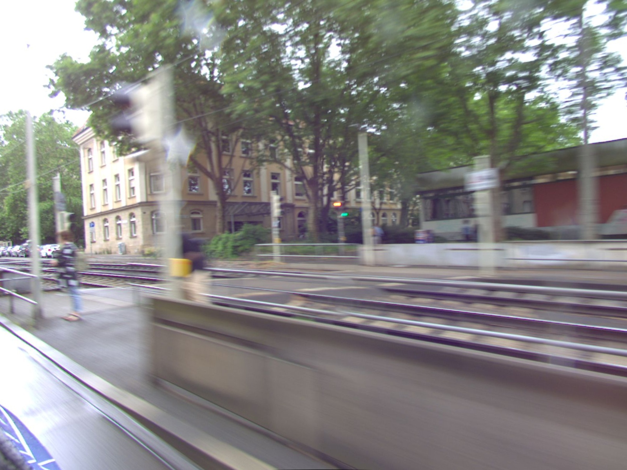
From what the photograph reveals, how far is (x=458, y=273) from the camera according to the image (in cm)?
1264

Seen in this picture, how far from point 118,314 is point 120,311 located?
1.50 ft

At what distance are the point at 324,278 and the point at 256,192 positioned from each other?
102 feet

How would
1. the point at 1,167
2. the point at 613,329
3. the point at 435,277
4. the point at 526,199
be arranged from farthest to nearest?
1. the point at 1,167
2. the point at 526,199
3. the point at 435,277
4. the point at 613,329

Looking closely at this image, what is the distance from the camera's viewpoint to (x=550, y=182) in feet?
85.1

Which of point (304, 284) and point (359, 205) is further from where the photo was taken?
point (359, 205)

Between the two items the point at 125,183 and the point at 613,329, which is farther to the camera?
the point at 125,183

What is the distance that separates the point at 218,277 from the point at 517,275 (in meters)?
12.2

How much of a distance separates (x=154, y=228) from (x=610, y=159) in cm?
3540

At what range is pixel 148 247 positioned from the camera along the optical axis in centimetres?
3707

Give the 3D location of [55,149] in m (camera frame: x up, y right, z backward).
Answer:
(12.76, -39.62, -61.23)

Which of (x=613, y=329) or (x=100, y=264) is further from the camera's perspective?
(x=100, y=264)

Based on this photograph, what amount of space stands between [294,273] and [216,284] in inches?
128

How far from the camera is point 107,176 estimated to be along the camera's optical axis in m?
42.4

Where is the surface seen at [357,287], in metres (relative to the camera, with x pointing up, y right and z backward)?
(-1.48, 1.27, -11.33)

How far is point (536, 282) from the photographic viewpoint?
1041cm

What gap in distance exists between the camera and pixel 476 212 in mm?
31757

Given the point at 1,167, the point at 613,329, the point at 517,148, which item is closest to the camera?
the point at 613,329

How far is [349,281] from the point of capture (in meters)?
13.1

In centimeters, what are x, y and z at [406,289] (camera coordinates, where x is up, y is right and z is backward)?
(-143, 254, -1055)

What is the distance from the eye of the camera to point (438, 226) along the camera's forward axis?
27538 millimetres

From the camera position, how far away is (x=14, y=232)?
63508 millimetres

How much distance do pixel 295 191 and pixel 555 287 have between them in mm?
40275
